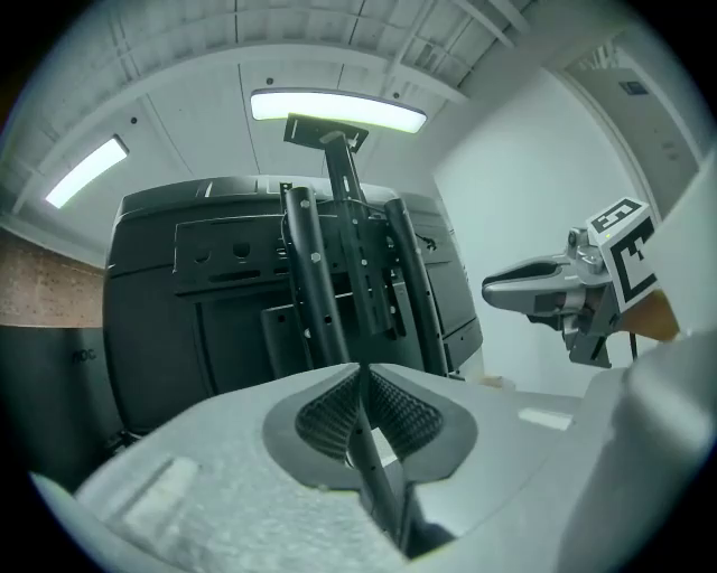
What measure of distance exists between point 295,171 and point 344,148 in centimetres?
168.3

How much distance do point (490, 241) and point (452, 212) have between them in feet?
1.56

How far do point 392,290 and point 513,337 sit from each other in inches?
52.29

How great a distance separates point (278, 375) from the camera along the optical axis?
0.861 ft

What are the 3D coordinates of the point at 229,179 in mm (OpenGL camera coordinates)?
(-343, 271, -332)

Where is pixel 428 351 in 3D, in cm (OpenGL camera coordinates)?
(13.8, -14.1, -32.0)

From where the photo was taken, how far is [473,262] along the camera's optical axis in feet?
4.31

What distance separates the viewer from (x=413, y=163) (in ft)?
6.29

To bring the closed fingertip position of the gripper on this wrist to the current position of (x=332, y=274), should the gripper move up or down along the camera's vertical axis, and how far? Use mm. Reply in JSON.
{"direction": "up", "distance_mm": 69}

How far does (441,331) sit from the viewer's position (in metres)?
0.49

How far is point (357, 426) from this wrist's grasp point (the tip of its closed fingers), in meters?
0.19

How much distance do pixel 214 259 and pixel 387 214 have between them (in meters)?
0.34

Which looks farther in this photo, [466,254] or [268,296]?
[466,254]

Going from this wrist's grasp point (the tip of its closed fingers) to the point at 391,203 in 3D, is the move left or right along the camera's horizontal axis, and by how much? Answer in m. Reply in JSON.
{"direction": "right", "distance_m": 0.059}

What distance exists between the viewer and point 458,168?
1211 millimetres

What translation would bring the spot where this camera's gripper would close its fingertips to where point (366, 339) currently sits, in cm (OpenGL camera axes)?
(0.4, -6.6, -23.9)

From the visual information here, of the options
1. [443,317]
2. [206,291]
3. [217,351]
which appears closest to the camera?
[206,291]

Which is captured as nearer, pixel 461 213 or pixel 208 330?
pixel 208 330

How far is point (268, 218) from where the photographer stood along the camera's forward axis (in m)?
0.26

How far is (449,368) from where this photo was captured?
17.51 inches

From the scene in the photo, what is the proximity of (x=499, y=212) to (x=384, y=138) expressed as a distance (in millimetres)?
1347

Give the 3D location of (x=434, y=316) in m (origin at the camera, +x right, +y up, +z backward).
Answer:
(0.148, -0.066, -0.325)

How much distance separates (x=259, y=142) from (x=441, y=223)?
66.01 inches

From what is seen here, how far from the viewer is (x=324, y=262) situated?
0.788 ft

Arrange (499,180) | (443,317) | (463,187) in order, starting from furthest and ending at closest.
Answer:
(463,187), (499,180), (443,317)

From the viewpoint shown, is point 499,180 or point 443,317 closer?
point 443,317

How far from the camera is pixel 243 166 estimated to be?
1292 millimetres
